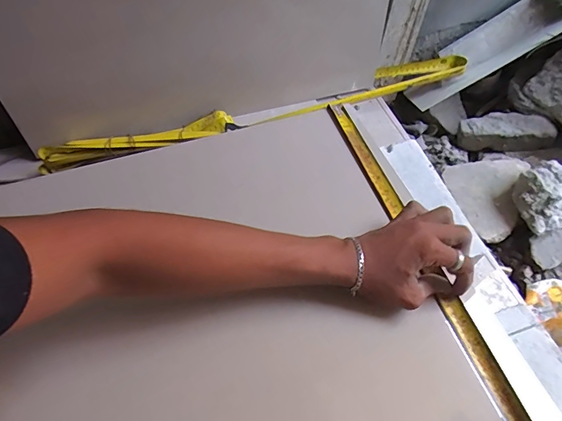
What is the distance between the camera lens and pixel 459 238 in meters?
0.418

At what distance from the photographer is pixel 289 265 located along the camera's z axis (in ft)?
1.234

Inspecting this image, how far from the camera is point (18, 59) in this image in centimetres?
62.6

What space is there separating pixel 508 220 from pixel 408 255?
37.9 cm

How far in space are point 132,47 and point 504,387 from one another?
0.755 m

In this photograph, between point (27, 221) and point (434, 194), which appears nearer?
point (27, 221)

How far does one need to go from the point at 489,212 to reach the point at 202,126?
0.502 meters

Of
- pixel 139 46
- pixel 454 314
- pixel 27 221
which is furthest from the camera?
pixel 139 46

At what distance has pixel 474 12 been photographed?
0.746 meters

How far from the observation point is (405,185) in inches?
21.68

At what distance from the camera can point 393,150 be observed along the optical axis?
0.584 meters

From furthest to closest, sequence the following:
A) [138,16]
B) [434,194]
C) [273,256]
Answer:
[138,16], [434,194], [273,256]

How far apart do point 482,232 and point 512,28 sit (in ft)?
1.191

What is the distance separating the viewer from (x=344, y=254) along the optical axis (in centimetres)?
40.7

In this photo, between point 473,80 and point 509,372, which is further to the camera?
point 473,80

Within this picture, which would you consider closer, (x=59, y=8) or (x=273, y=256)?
(x=273, y=256)

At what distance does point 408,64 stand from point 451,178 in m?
0.223

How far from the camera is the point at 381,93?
70.4 cm

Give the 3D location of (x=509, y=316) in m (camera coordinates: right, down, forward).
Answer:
(0.250, 0.117, 0.446)

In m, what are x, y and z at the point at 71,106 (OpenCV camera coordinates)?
(-0.408, -0.203, 0.774)

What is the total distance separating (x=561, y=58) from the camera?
2.341 ft

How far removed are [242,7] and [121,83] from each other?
0.283m

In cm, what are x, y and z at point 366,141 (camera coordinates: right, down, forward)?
(12.4, -9.9, 58.4)
